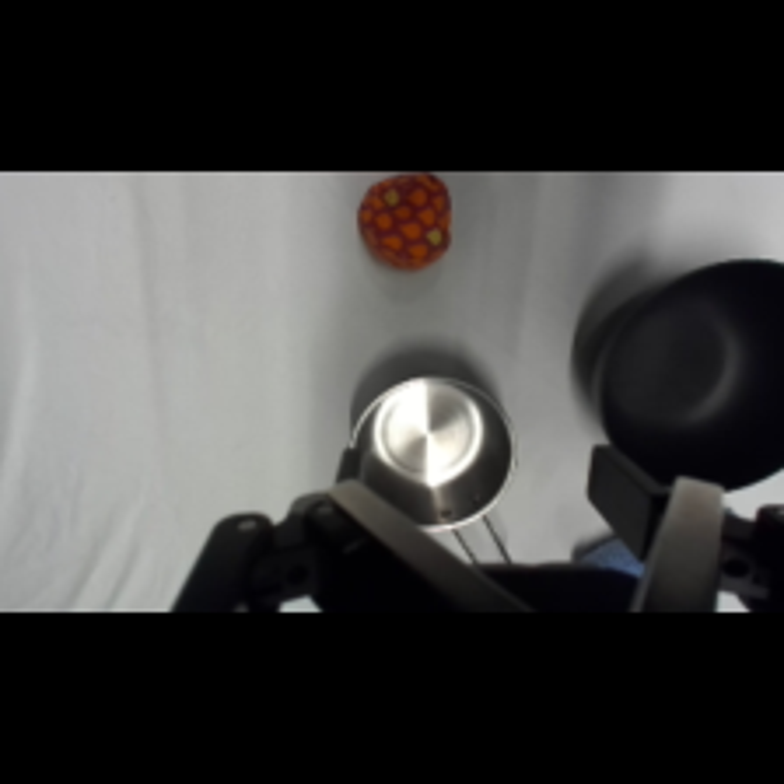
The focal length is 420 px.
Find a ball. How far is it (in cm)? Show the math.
Position in the image: (404, 218)
Opposite edges: (358, 222), (449, 222)
Span in pixels = 449 - 358 = 91 px
Physical span ≈ 6.3 cm
Distance from the camera = focal length * physical span / span in pixels = 420 * 6.3 / 91 = 29.1 cm
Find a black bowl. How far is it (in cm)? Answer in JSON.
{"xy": [691, 376], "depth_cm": 35.8}
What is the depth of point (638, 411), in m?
0.37
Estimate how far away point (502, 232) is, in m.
0.34
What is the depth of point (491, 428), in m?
0.36
